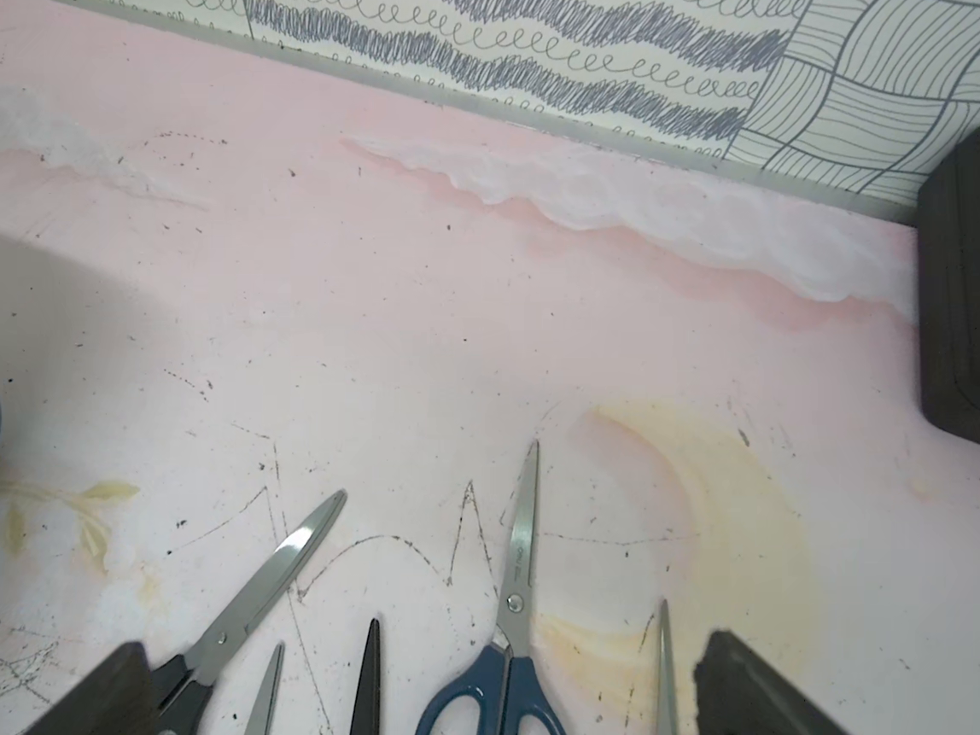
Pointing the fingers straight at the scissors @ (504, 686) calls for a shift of 1.4 inches right and 6.1 inches down.
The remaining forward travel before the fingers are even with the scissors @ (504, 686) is 4.0 inches.
